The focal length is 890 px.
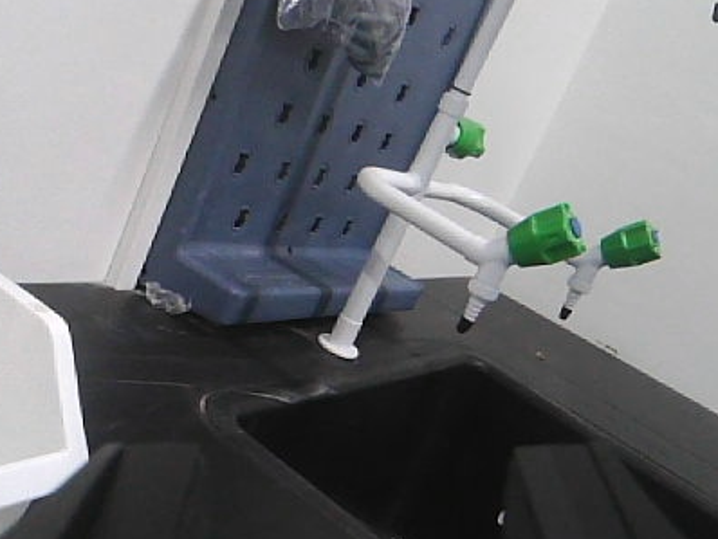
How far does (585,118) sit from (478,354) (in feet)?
1.761

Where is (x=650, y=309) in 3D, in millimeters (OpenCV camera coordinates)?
(459, 63, 1399)

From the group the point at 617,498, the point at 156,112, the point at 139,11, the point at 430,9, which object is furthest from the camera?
the point at 430,9

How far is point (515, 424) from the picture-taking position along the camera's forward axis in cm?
104.3

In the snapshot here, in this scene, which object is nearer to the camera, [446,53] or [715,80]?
[446,53]

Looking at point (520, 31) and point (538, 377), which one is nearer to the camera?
point (538, 377)

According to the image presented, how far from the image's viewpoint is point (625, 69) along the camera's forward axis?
4.607ft

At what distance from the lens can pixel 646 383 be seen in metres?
1.338

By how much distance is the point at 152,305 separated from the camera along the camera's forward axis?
787mm

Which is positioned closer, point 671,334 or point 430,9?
point 430,9

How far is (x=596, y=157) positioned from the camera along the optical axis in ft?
4.704

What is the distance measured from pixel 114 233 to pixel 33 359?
0.380 m

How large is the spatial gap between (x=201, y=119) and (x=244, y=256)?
0.521 feet

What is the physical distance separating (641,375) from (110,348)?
944mm

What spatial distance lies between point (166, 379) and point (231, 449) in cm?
9.0

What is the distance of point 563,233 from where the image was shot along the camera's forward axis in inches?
25.49

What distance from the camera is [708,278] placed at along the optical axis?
1357mm

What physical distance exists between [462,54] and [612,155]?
1.523 ft

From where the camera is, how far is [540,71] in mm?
1354

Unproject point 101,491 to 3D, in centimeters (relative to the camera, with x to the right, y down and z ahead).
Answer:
(-2.9, 2.5, 9.9)

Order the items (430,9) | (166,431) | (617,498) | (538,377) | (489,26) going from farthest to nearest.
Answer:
(538,377) > (430,9) > (489,26) > (166,431) > (617,498)

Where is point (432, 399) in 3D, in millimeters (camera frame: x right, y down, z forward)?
(82, 147, 998)

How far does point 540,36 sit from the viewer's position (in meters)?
1.296
